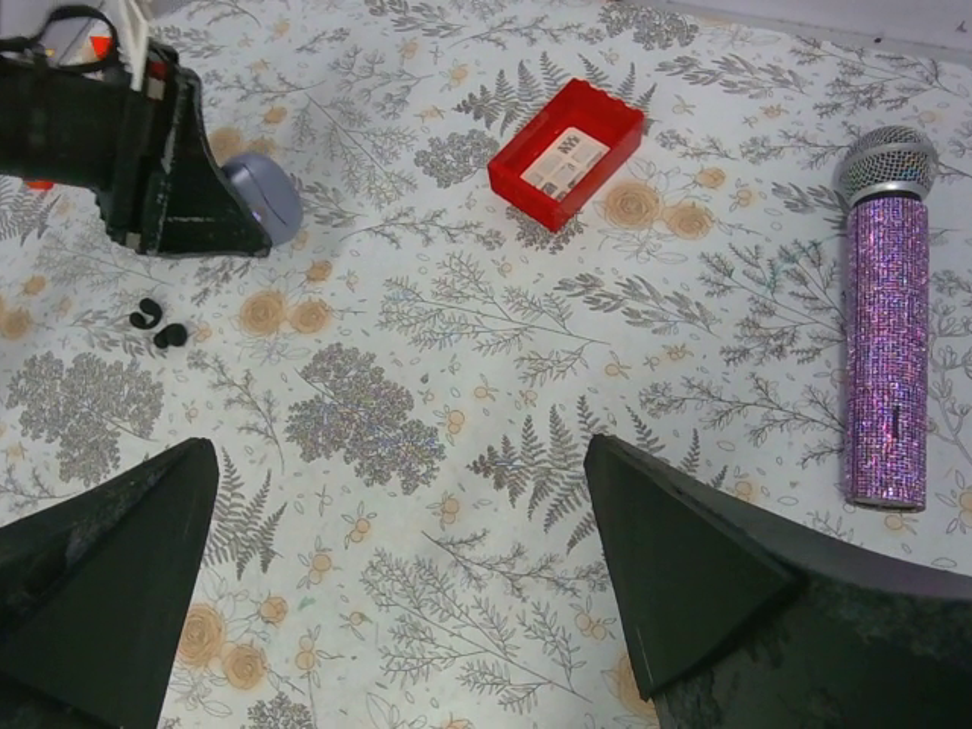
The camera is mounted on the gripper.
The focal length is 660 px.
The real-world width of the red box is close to 7.3 centimetres.
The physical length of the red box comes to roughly 10.7 centimetres.
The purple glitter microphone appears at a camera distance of 39.3 centimetres.
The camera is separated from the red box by 49.2 centimetres.
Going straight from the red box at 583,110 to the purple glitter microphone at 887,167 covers 20.0 centimetres.
